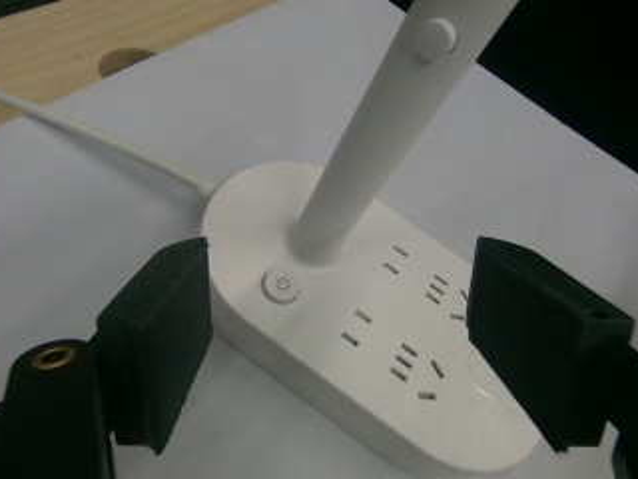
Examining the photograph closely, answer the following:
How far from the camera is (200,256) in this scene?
0.090 meters

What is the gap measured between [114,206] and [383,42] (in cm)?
27.5

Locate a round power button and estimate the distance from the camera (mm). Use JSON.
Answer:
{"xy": [278, 286], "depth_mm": 179}

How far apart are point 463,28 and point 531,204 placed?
251mm

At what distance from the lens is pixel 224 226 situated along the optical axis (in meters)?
0.188

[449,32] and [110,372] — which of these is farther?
[449,32]

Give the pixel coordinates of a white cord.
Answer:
(38, 110)

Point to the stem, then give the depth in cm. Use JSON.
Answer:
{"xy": [377, 150], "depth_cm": 13.8}

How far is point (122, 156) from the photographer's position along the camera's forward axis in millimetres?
225

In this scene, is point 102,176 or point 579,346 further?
point 102,176

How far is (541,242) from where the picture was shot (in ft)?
0.993

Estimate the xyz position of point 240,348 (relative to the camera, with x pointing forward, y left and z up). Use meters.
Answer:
(0.189, 0.035, -0.048)

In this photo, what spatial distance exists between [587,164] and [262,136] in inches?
11.22

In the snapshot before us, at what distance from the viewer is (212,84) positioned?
0.278 meters

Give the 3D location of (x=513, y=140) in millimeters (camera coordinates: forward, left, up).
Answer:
(359, -158, 81)

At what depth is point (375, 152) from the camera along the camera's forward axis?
0.453ft

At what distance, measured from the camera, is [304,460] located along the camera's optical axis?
17.7 centimetres

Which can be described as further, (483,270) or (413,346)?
(413,346)

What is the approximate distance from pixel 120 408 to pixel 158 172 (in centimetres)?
18.0

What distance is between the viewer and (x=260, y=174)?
210mm
